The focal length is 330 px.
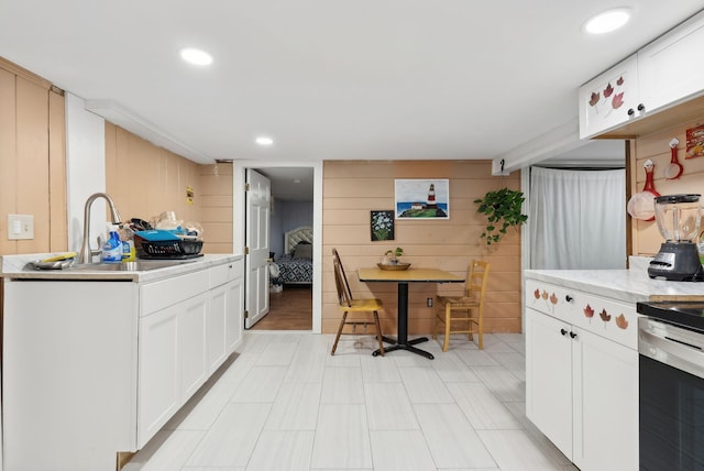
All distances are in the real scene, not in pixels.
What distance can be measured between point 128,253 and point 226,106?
1328 mm

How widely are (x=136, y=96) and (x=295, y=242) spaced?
6.22 m

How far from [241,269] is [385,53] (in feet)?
8.13

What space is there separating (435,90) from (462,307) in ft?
7.42

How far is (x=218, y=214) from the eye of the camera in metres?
4.05

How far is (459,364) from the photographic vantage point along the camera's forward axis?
10.0 ft

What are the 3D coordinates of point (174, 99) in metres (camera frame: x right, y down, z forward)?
(-1.22, -0.93, 2.25)

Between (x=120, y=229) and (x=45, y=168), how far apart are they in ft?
2.20

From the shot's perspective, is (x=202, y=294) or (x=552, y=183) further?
(x=552, y=183)

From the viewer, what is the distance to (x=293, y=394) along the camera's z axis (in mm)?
2480

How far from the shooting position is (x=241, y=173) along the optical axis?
4.02m

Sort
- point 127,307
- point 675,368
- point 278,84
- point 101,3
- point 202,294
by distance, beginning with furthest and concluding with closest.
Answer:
point 202,294
point 278,84
point 127,307
point 101,3
point 675,368

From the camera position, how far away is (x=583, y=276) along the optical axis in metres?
1.74

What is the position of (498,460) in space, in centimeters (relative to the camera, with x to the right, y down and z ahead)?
(78, 120, 175)

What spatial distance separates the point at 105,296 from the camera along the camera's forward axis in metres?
1.64

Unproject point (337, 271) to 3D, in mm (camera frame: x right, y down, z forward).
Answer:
(-143, 344, 3152)

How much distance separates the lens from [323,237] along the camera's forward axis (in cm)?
400

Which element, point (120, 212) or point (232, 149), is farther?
point (232, 149)

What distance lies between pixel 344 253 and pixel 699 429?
10.6 ft

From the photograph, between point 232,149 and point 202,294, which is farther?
point 232,149

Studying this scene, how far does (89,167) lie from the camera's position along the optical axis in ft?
7.52

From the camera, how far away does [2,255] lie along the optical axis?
66.2 inches

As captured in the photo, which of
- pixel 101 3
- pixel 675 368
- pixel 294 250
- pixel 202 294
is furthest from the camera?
pixel 294 250
